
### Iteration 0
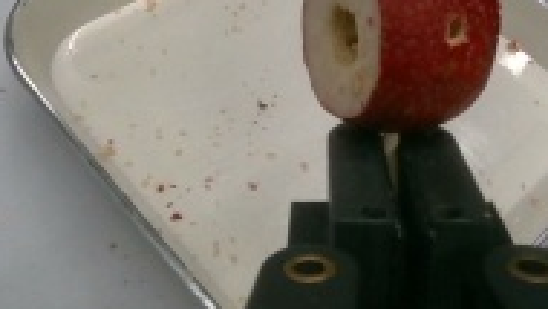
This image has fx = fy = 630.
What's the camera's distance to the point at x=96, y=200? Around 6.7 in.

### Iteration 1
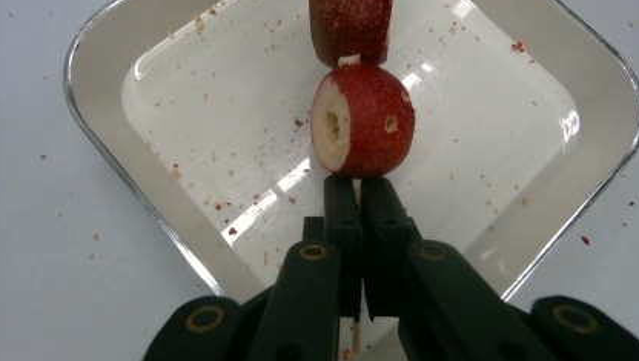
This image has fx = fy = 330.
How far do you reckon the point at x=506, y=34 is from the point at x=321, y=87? roughly 3.7 in
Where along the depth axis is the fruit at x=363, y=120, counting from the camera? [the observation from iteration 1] Depth: 3.0 in.
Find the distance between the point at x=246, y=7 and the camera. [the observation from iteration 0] About 8.3 in from the camera.
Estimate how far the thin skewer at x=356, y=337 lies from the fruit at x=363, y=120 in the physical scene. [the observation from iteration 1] I'd say 2.4 in.
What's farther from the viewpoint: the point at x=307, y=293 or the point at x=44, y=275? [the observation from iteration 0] I think the point at x=44, y=275.
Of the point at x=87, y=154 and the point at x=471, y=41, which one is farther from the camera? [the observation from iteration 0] The point at x=87, y=154 lies farther out.
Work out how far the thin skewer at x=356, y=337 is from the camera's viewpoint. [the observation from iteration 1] It's about 3.7 in away.
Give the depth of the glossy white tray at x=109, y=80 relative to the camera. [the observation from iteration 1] About 4.5 in.
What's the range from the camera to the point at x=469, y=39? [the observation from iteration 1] Somewhere near 5.2 in.
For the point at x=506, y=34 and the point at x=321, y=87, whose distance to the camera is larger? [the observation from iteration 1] The point at x=506, y=34 is more distant.
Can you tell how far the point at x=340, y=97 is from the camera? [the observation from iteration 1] Depth: 3.2 in.
